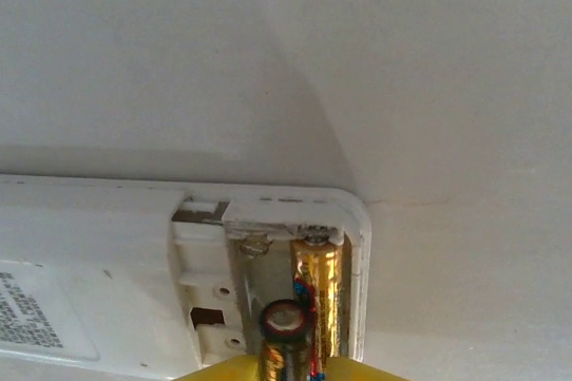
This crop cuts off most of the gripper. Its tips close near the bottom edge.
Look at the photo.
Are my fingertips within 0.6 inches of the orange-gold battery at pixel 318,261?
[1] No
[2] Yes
1
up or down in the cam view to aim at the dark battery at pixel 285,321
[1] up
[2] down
1
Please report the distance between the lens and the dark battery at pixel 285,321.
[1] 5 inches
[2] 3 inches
2
